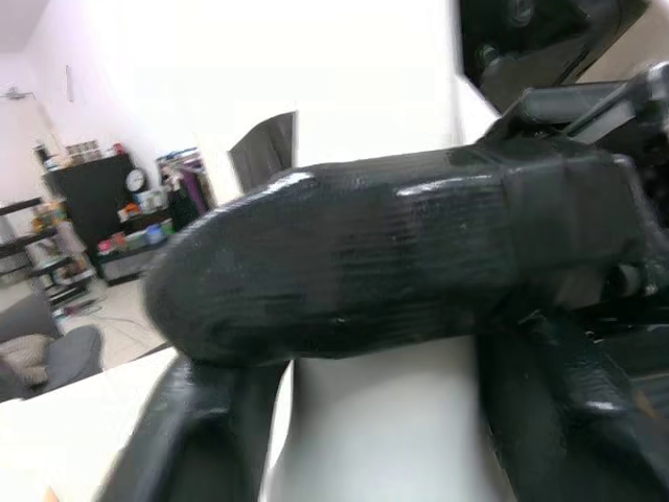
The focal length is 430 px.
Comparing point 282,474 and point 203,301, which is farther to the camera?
point 282,474

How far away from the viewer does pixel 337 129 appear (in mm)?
71

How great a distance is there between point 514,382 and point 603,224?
0.088 ft

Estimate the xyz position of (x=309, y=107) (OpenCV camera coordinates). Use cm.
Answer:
(-0.5, -2.4, 7.3)

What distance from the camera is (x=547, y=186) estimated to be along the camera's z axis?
2.22 inches

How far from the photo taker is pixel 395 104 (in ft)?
0.23

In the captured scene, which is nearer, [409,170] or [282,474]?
[409,170]

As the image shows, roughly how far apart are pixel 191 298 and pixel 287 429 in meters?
0.04

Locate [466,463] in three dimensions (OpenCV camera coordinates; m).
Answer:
(0.021, 0.037, 0.073)

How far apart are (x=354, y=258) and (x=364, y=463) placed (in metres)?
0.04

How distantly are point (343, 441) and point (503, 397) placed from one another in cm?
2.8

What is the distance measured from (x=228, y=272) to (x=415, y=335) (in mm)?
28

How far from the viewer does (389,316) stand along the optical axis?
55mm

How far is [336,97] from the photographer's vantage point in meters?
0.07

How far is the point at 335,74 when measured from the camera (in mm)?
70

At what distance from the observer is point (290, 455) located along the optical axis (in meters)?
0.08

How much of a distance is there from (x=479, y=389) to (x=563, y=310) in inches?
0.81

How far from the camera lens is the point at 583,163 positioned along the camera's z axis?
0.197ft

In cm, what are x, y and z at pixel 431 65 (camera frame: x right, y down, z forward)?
(1.5, -3.0, 7.1)

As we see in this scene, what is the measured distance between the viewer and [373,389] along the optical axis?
0.07 meters
